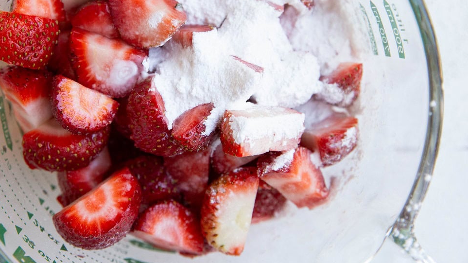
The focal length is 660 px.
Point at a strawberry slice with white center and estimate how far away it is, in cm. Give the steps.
Position in the image: (101, 213)
Edges: (65, 240), (139, 185)
Apparent size = √((139 − 65)² + (240 − 185)²) = 92 px
Real size ≈ 3.0 cm
Depth = focal length × real size / apparent size = 660 × 3.0 / 92 = 21.5 cm
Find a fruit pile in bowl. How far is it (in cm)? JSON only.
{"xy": [179, 82], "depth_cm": 22.0}
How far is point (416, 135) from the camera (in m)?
0.223
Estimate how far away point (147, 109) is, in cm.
21.4
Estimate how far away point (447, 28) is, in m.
0.268
